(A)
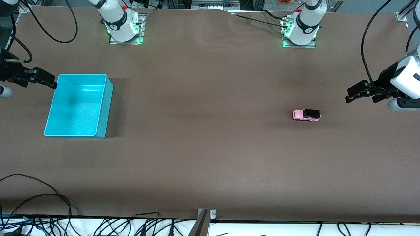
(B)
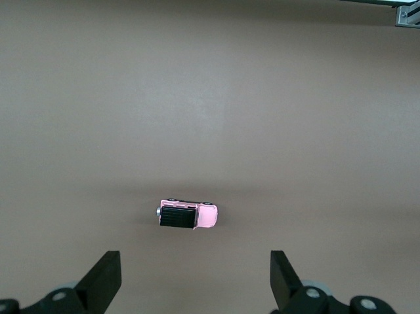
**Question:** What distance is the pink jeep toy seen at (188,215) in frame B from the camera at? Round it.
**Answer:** 53 cm

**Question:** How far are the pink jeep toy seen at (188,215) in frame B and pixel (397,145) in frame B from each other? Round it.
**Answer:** 53 cm

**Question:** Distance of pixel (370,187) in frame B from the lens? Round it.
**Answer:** 62 cm

